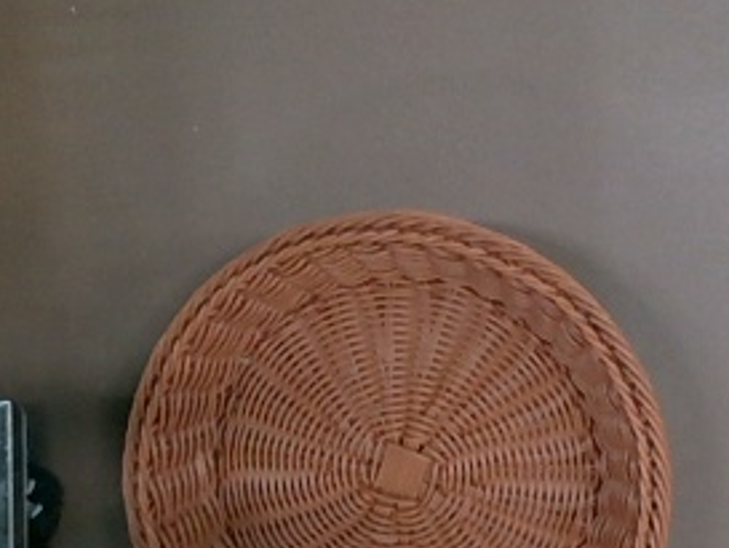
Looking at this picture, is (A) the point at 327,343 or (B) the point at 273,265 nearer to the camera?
(B) the point at 273,265

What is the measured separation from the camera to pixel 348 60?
58.8 cm

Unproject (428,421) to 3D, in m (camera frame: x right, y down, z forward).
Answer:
(0.037, 0.083, 0.579)

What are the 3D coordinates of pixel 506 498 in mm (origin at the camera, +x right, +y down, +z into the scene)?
(80, 127, 573)

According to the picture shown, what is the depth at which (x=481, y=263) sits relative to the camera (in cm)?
52.9

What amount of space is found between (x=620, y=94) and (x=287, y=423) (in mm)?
262

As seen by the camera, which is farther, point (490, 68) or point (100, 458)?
point (100, 458)

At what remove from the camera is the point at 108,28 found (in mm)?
614

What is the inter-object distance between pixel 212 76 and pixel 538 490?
29.4 cm

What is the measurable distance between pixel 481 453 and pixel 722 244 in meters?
0.177

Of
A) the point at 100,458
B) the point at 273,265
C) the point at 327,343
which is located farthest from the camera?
the point at 100,458

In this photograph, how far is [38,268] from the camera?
2.074 ft

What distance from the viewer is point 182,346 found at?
1.845 ft

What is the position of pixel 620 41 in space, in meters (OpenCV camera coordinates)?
(0.140, -0.126, 0.558)

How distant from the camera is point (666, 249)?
561 mm

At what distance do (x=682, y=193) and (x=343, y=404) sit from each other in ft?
0.732

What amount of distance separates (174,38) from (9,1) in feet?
0.315

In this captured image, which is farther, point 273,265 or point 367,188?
point 367,188

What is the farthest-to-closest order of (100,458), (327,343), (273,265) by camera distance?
(100,458) → (327,343) → (273,265)

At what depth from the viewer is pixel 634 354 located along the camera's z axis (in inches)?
20.20

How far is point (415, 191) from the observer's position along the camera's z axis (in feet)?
1.922

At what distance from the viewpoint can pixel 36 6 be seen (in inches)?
24.45

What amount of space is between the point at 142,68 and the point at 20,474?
0.758 ft
